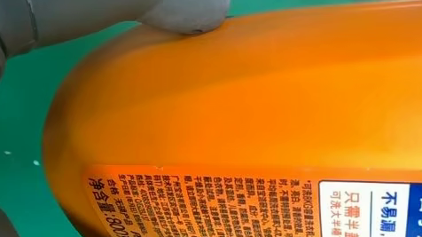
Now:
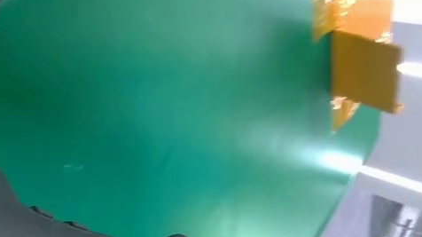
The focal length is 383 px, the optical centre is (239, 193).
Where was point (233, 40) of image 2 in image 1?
out of view
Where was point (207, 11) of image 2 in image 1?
out of view
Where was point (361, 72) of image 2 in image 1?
out of view
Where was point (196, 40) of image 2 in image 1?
out of view
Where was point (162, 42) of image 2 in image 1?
out of view
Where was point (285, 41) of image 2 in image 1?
out of view
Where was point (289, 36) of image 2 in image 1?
out of view
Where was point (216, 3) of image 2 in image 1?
out of view
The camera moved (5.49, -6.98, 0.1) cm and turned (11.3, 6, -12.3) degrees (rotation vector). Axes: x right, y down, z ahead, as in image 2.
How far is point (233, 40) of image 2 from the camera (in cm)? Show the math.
Match in image 1: out of view, so can't triangulate
Depth ≈ 42.8 cm
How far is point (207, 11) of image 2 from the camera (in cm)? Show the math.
Match in image 1: out of view, so can't triangulate
Depth ≈ 37.8 cm
